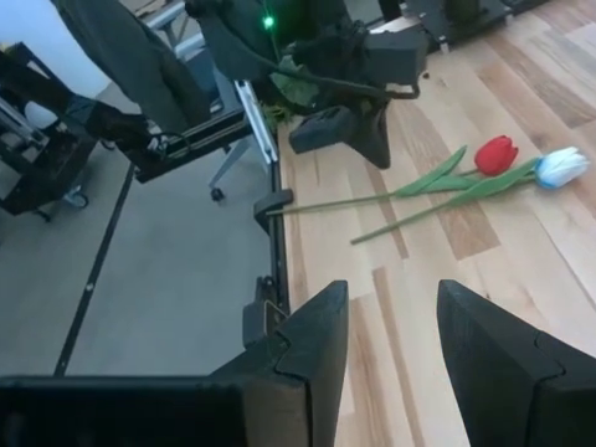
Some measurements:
In normalised coordinates running from -1 at the left edge to +1 at the right edge, is the white tulip at pixel [561, 165]'s horizontal coordinate negative or positive? Answer: positive
Could a small rightward step, from the camera's view, help line the gripper up with the red tulip at pixel [496, 155]? Answer: yes
